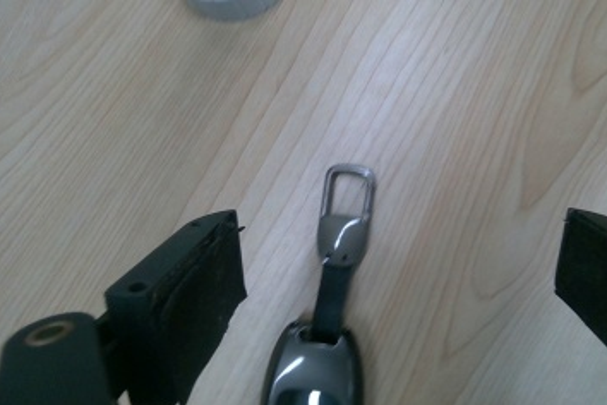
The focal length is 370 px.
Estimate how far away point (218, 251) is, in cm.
8.1
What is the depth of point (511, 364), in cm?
15.1
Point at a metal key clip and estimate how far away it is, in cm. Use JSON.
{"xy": [342, 229], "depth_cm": 15.2}
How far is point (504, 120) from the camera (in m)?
0.158
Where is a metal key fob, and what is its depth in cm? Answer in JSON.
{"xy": [314, 378], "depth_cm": 13.9}
